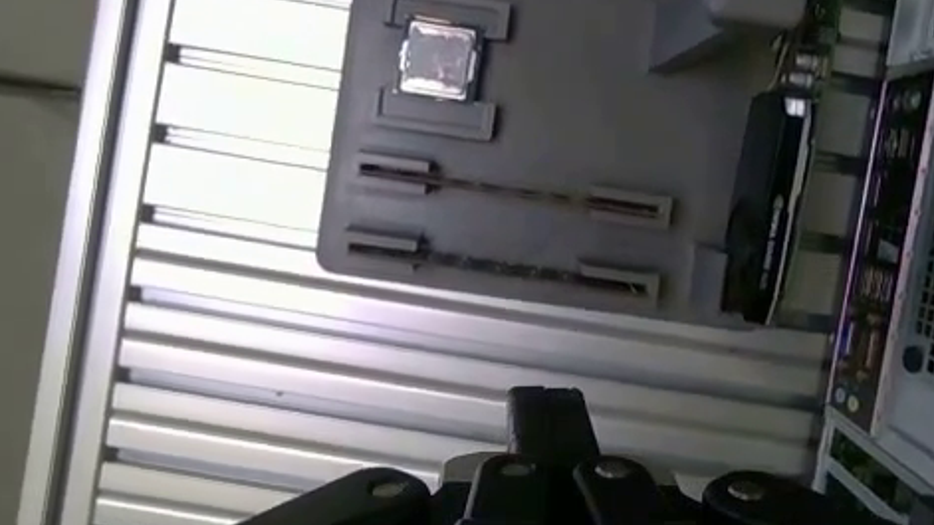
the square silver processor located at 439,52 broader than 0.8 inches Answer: Yes.
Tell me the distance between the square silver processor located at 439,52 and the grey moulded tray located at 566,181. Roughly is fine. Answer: Roughly 3 inches.
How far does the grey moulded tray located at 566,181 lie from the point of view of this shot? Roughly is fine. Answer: Estimated at 15 inches.
